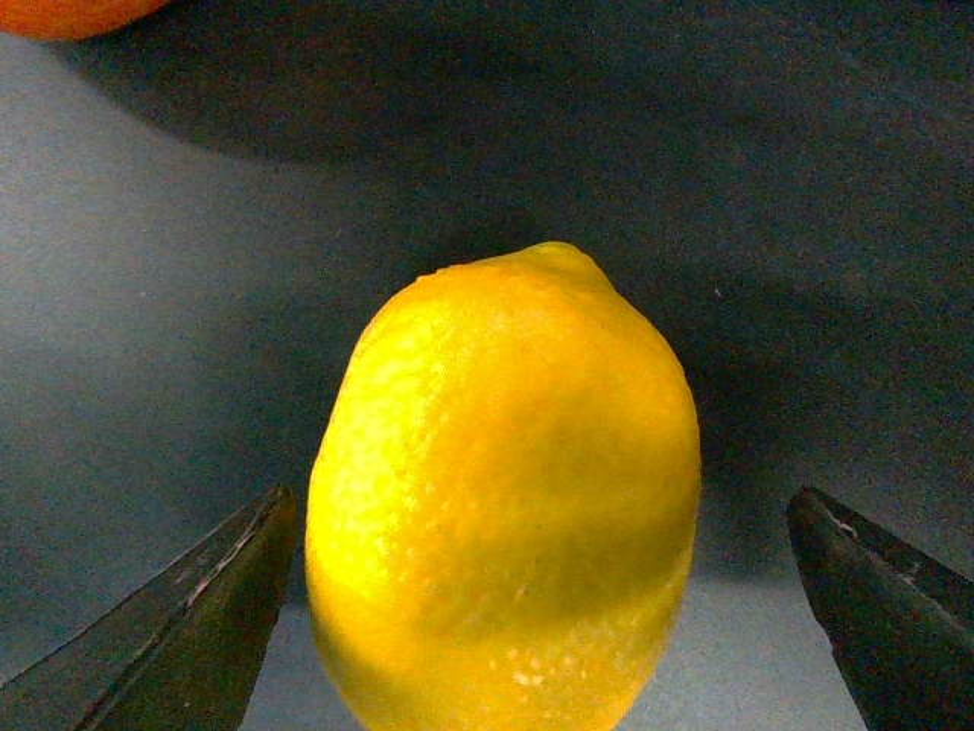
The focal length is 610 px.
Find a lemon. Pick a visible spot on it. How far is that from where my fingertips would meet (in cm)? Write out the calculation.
Where the fingertips would meet: pixel (534, 509), depth ~ 10.0 cm
Lemon: pixel (502, 488), depth ~ 7.2 cm
Forward = object depth - fingertip depth = 7.2 - 10.0 = -2.8 cm
Right of the fingertips ~ -0.6 cm
Down from the fingertips ~ -0.9 cm
Total distance = sqrt(forward**2 + right**2 + down**2) = sqrt((-2.8)**2 + (-0.6)**2 + (-0.9)**2) = 3.0 cm
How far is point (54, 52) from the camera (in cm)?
13.0
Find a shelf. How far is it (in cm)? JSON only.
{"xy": [152, 305], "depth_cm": 12.9}
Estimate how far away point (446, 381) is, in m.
0.07
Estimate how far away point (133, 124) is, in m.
0.13
